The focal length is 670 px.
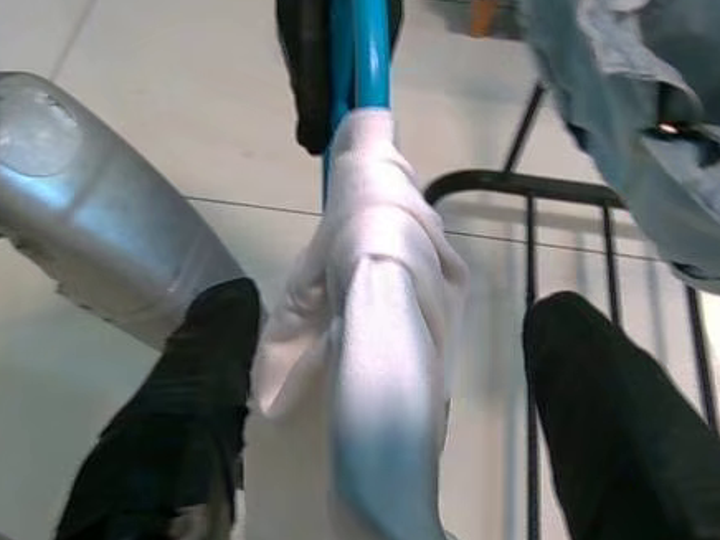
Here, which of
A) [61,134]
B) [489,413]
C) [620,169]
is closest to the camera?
[61,134]

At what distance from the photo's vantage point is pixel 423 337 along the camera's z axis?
107mm

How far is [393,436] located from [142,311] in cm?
30.9

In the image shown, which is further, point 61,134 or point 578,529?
point 61,134

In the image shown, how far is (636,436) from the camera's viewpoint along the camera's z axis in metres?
0.073

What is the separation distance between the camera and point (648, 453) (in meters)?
0.071

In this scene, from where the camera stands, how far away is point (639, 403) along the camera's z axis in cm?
7.6

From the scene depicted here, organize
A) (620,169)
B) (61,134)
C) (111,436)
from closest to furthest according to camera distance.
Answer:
(111,436), (61,134), (620,169)

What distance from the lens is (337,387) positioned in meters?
0.095

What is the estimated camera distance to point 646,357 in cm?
8.7

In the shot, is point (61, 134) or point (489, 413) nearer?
point (61, 134)

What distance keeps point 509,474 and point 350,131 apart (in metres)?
0.712

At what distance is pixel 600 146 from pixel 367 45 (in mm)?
322

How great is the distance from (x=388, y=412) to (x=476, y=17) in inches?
43.55

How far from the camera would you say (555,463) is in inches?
3.52

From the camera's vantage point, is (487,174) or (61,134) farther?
(487,174)

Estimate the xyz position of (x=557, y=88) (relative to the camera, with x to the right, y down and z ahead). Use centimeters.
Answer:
(14.0, -12.9, 47.2)

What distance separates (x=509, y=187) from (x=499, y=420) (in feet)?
0.941

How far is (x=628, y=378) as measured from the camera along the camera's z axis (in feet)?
0.264

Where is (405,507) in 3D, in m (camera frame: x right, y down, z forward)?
(0.006, 0.030, 0.086)

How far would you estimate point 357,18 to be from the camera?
0.172 m

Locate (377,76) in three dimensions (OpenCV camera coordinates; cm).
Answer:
(0.4, -5.0, 17.0)

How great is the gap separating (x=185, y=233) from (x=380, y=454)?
0.304m
